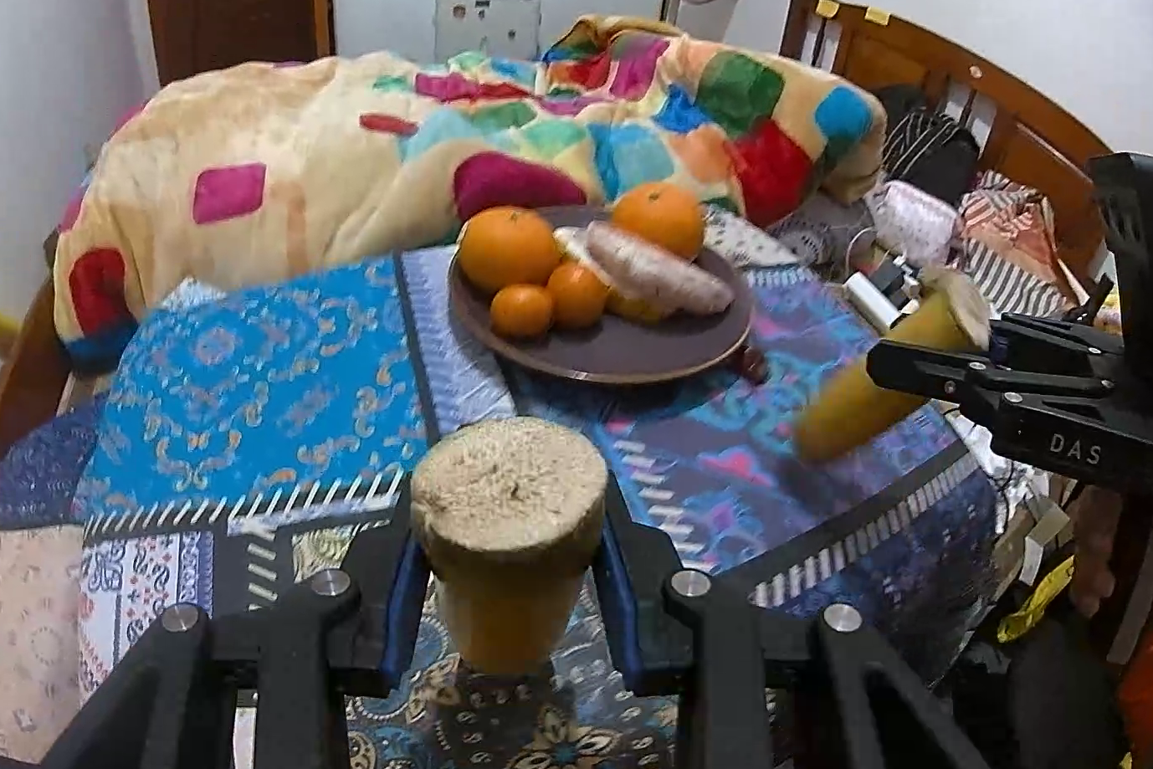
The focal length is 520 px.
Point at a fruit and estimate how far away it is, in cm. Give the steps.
Pixel: (504, 244)
Endpoints: (457, 257), (554, 240)
Size in the image = √((554 - 457)² + (257 - 240)²) = 98 px
True size ≈ 5.9 cm
Distance = focal length · true size / size in the image = 520 · 5.9 / 98 = 31.3 cm
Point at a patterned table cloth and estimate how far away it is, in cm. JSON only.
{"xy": [262, 425], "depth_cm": 25.0}
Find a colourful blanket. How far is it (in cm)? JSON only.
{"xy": [253, 172], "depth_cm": 51.5}
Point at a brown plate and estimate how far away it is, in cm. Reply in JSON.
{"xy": [620, 354], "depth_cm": 28.6}
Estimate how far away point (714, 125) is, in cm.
67.8
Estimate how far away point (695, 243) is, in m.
0.324
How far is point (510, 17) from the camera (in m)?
1.453
